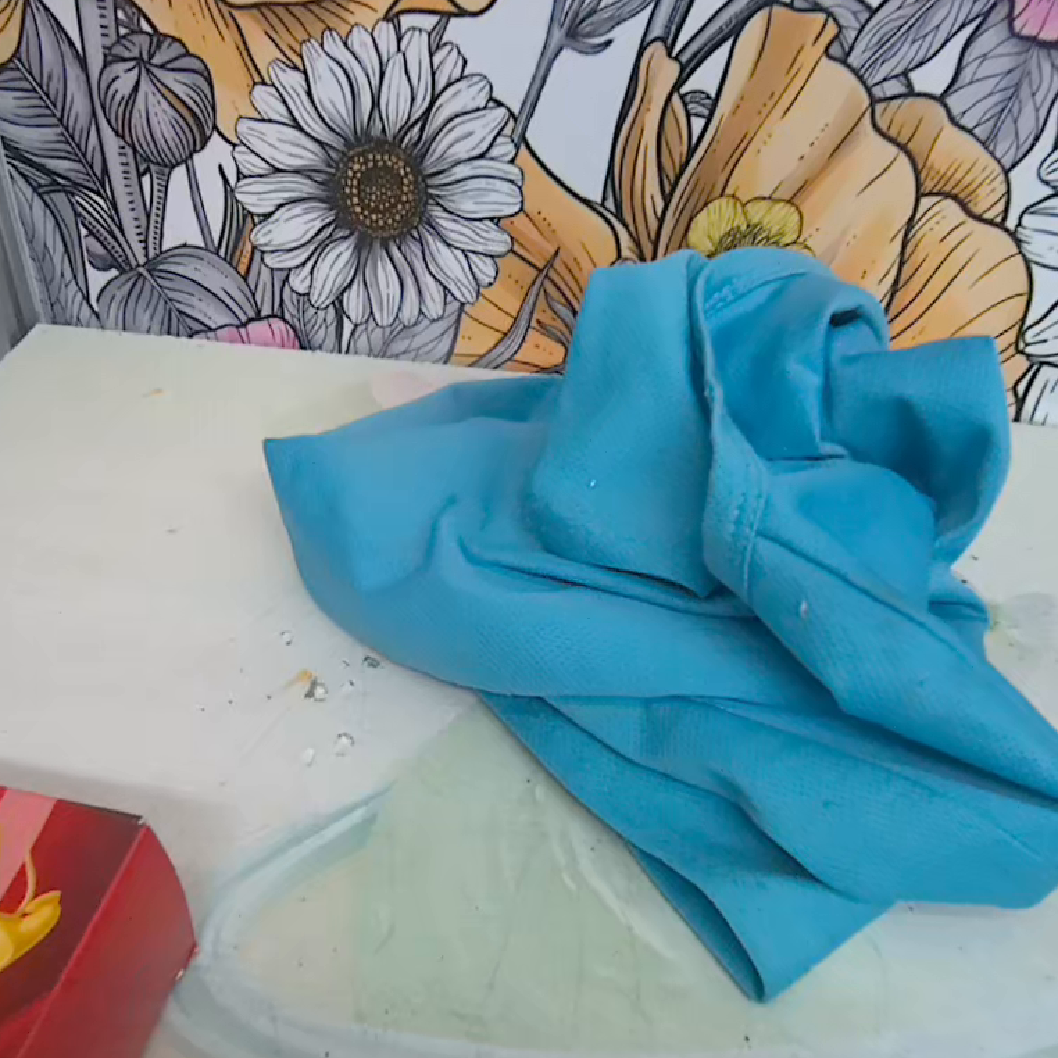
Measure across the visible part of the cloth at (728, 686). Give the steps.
Real size ≈ 17.7 cm
Endpoints: (588, 294), (824, 954)
Size in pixels = √((824 − 588)² + (954 − 294)²) = 701 px
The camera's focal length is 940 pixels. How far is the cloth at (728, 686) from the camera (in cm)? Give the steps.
Distance from the camera = focal length × real size / size in pixels = 940 × 17.7 / 701 = 23.7 cm
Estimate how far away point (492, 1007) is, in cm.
21.0
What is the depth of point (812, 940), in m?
0.218
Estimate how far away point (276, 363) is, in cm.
41.8
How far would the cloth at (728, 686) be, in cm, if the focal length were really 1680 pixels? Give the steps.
Distance from the camera = focal length × real size / size in pixels = 1680 × 17.7 / 701 = 42.4 cm
